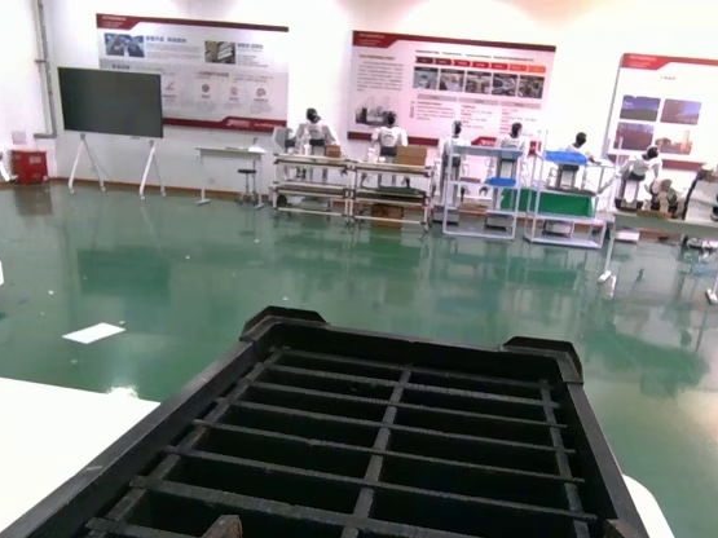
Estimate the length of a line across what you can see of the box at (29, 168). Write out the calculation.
Physical span: about 41.5 cm
Endpoints: (29, 150), (29, 184)
Apparent span = 184 - 150 = 34 px
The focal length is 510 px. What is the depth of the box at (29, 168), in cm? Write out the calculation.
Depth = focal length * physical span / apparent span = 510 * 41.5 / 34 = 622.5 cm
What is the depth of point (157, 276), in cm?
370.1
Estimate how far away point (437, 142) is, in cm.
622.1
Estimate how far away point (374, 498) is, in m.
0.34
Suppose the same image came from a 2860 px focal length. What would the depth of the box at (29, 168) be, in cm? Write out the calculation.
Depth = focal length * physical span / apparent span = 2860 * 41.5 / 34 = 3490.9 cm
